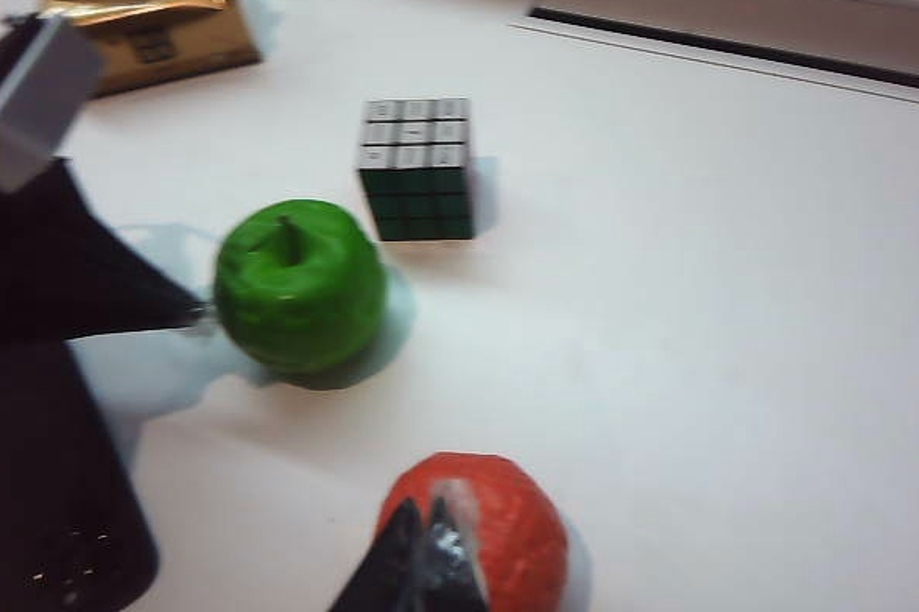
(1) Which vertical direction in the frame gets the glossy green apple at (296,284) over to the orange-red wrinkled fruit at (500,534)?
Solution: down
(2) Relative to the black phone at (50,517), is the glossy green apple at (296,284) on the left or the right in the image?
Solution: right
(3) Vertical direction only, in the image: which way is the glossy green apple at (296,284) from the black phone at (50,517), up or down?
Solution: up
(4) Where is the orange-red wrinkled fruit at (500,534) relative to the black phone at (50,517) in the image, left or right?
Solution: right
